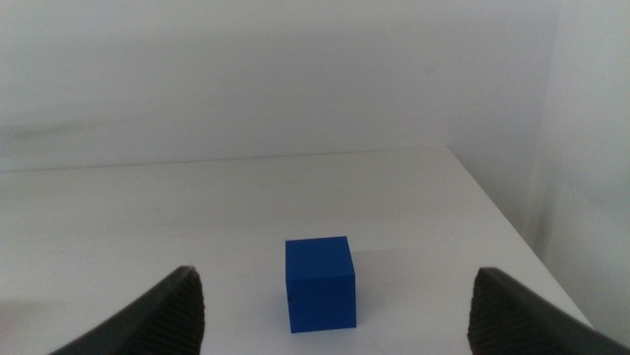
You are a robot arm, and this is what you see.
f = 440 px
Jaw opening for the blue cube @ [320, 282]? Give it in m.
0.048 m
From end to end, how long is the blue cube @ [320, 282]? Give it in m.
0.069 m
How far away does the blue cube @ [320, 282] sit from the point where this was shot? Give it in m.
0.313 m
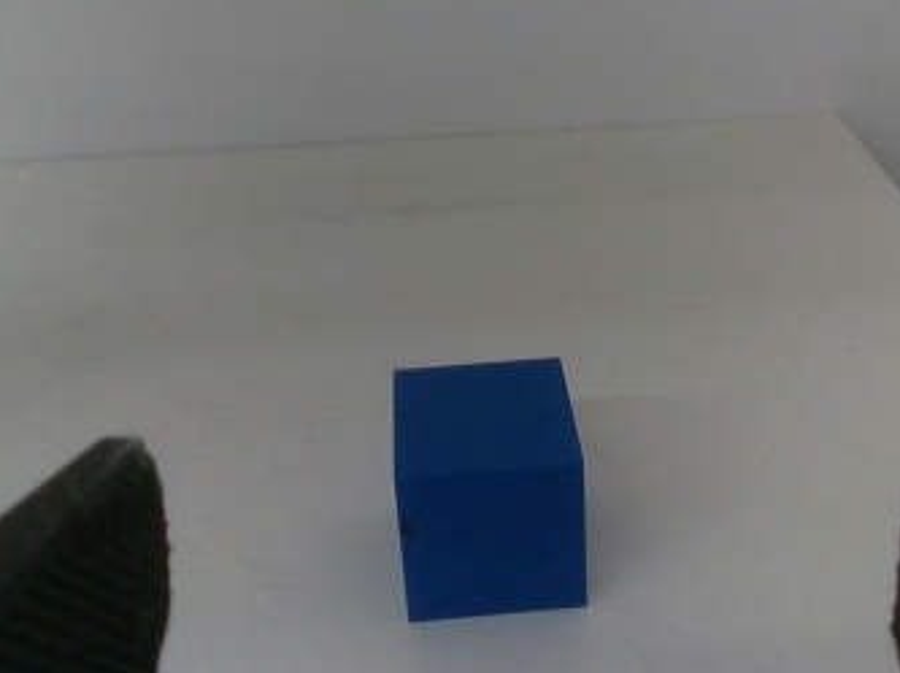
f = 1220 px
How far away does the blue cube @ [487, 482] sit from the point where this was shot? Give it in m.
0.314 m
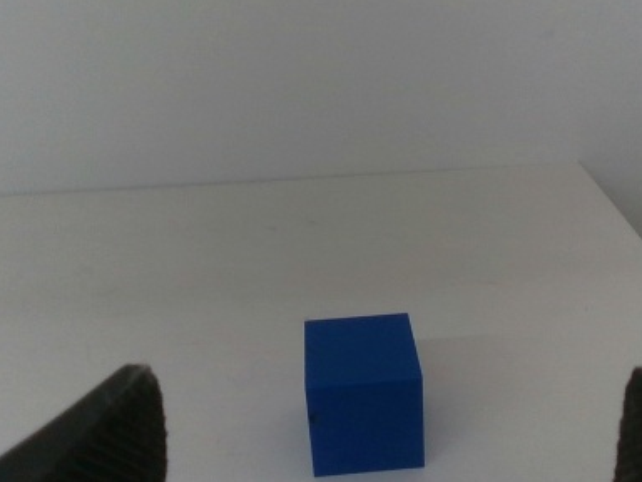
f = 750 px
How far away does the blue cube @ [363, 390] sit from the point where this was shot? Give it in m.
0.314 m
